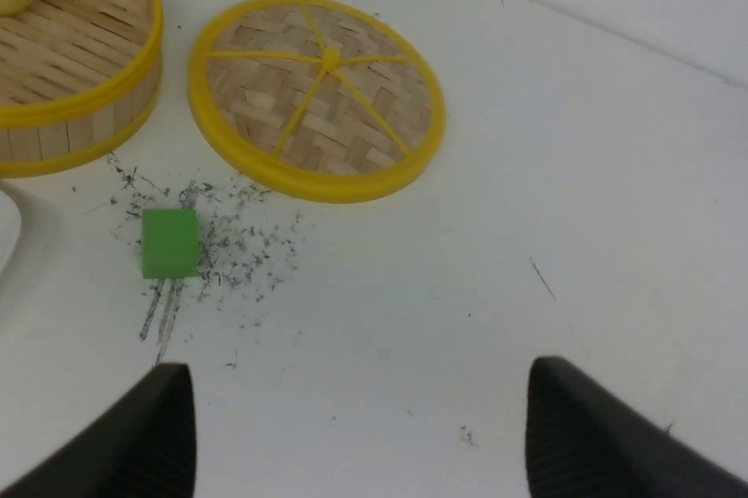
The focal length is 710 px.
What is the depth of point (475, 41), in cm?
70.5
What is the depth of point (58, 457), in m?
0.086
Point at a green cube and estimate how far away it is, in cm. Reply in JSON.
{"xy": [169, 230], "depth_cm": 46.2}
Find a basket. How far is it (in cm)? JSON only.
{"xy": [20, 92], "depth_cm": 50.0}
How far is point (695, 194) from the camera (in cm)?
65.3
